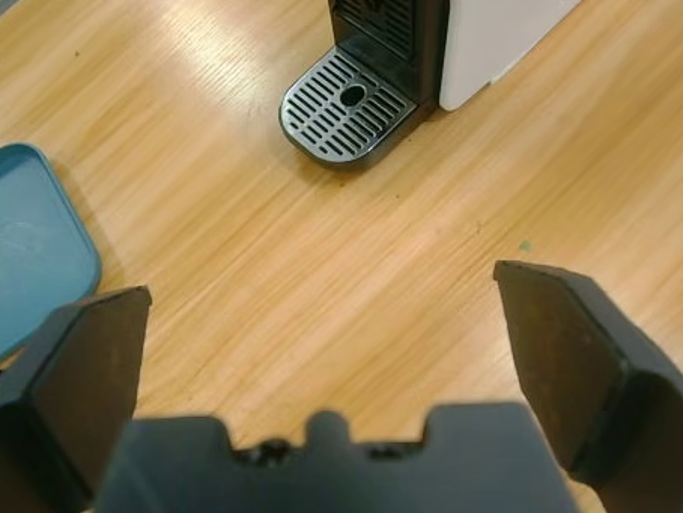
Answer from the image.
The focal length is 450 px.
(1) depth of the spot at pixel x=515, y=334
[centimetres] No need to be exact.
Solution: 11cm
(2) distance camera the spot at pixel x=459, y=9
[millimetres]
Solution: 267mm
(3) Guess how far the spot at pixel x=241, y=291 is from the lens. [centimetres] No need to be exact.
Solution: 32cm
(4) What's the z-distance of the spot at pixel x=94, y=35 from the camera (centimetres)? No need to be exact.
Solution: 43cm
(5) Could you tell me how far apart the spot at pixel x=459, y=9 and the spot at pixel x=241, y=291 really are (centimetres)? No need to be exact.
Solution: 21cm
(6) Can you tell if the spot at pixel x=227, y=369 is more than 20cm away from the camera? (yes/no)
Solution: yes
